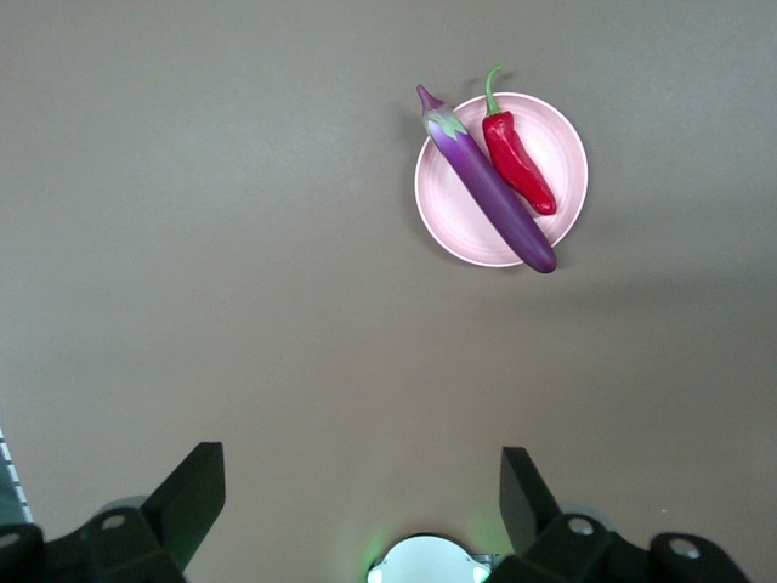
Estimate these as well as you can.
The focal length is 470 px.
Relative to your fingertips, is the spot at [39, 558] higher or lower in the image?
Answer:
lower
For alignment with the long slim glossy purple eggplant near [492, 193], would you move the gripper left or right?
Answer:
right
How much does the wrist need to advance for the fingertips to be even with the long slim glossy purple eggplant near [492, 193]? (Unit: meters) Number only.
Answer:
0.374
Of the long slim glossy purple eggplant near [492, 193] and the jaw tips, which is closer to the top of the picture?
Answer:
the long slim glossy purple eggplant near [492, 193]
